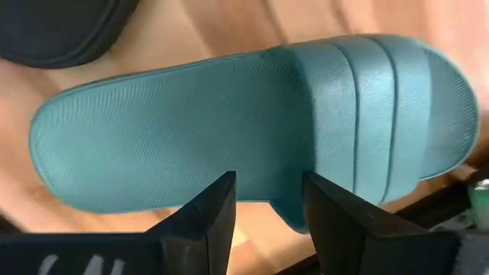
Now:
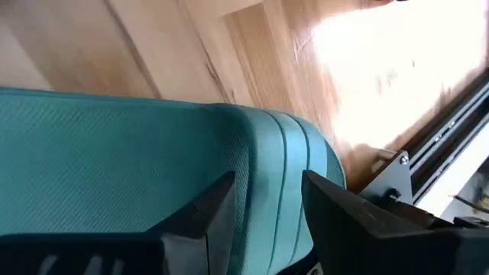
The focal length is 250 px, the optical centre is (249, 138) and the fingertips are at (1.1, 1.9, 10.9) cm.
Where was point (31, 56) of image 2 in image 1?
[190, 14]
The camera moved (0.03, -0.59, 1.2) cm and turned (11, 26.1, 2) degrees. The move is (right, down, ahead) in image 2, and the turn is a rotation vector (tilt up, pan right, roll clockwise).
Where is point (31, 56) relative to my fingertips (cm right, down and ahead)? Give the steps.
In image 1: (190, 14)
Lens distortion: small, but there's too little parallax to triangulate reliably
Depth ≈ 11.0 cm
Right of the camera = (x - centre x) · depth / focal length = (31 - 249) · 11.0 / 250 = -9.6 cm
Down from the camera = (y - centre y) · depth / focal length = (56 - 138) · 11.0 / 250 = -3.6 cm
From the fingertips = (right, down, depth) - fingertips = (-9.6, -3.6, 11.0) - (1.1, 1.9, 10.9) = (-10.7, -5.5, 0.1) cm
Between the fingers? no
